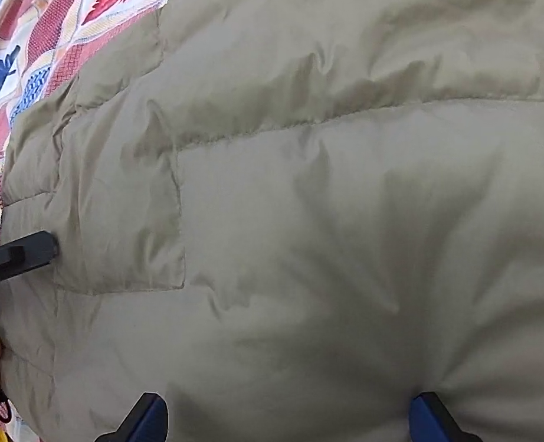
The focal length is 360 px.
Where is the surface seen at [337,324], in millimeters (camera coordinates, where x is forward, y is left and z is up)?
(107, -20, -31)

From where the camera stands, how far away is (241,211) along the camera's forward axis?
12.3 cm

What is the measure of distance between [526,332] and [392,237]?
0.050 meters

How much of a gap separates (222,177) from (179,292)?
0.155 feet

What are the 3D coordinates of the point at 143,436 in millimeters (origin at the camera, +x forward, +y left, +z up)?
(87, 39, -61)

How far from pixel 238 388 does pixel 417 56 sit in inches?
5.02

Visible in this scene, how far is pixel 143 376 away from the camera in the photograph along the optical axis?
0.463 ft

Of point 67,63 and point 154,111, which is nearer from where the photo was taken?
point 154,111

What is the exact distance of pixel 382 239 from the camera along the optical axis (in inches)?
4.01

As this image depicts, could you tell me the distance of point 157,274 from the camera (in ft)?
0.469

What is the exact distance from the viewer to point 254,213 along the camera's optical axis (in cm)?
12.0

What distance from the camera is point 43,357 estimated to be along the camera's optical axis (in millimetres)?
186

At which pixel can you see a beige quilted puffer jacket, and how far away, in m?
(356, 196), 0.105 m

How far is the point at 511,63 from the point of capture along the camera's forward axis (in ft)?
0.301

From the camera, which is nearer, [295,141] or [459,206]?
[459,206]

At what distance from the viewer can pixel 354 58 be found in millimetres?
109

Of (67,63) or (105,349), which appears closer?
(105,349)

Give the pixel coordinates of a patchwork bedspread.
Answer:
(61, 19)

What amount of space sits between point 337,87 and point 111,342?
14.9cm
